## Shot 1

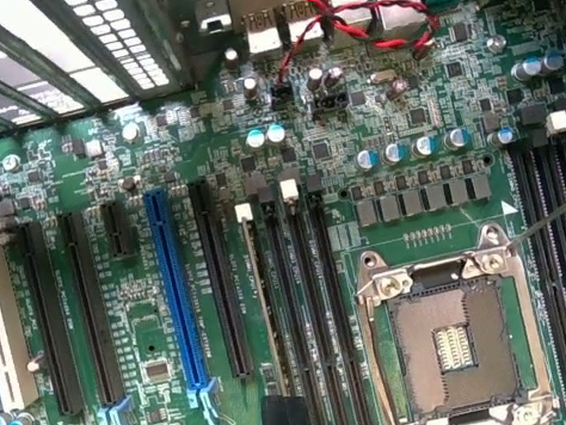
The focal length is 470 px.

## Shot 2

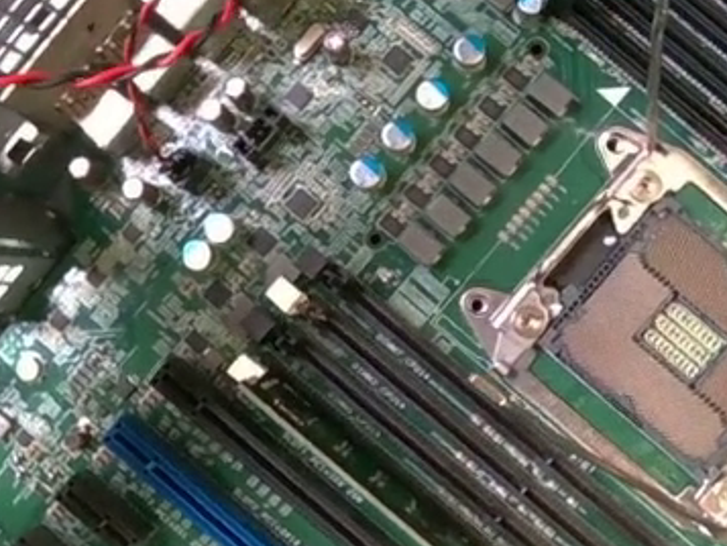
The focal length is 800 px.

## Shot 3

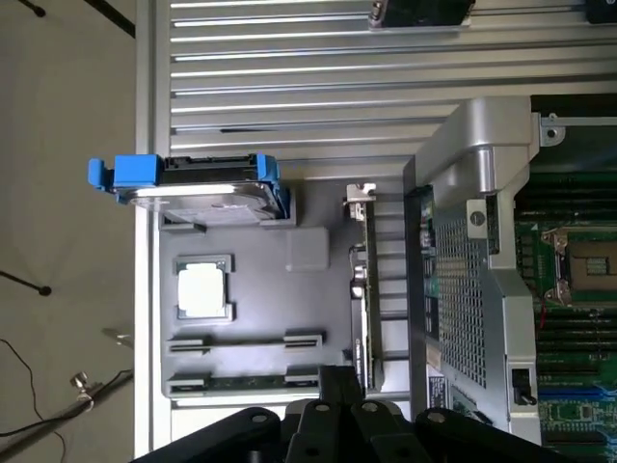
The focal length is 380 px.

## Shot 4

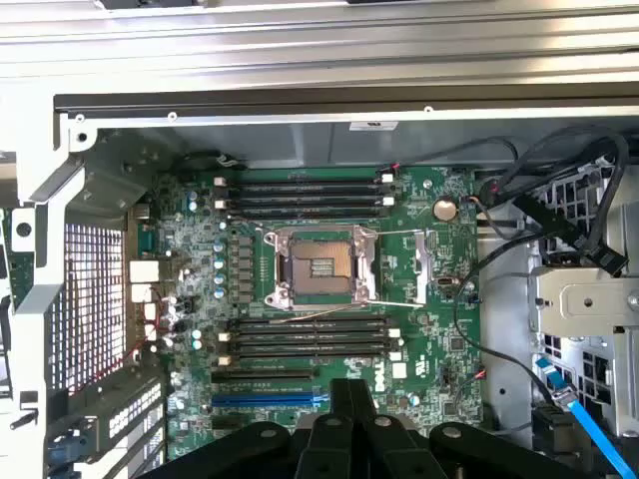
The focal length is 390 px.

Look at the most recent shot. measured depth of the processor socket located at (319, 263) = 35.6 cm
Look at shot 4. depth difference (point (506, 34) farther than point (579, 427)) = 9.6 cm
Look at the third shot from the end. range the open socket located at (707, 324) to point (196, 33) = 15.1 cm
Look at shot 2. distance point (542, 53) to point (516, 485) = 11.5 cm
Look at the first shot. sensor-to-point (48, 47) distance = 14.8 cm
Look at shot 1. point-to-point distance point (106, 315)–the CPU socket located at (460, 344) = 16.3 cm
